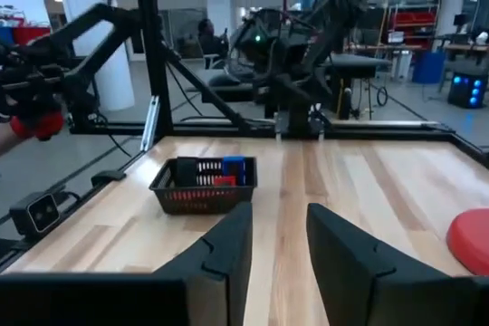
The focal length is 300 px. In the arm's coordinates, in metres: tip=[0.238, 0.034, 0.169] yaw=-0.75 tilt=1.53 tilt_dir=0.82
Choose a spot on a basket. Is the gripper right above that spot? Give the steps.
Basket: pixel (207, 198)
Spot straight below the gripper: below the picture
Error right in the picture ≈ -0.078 m
Error up in the picture ≈ 0.283 m
Picture right, in the arm's axes = (cos(yaw), sin(yaw)) = (cos(-0.75), sin(-0.75)) = (0.732, -0.682)
Picture up, in the arm's axes = (-sin(yaw), cos(yaw)) = (0.682, 0.732)
Move = error right × picture right + error up × picture up = -0.078 × (0.732, -0.682) + 0.283 × (0.682, 0.732) = (0.136, 0.260) m
Goal = tip + move = (0.238, 0.034) + (0.136, 0.260) = (0.374, 0.294) m
Length of the move = √(0.136² + 0.260²) = 0.293 m
Lined up (within 0.02 m)? 0.293 ≥ 0.02, so no
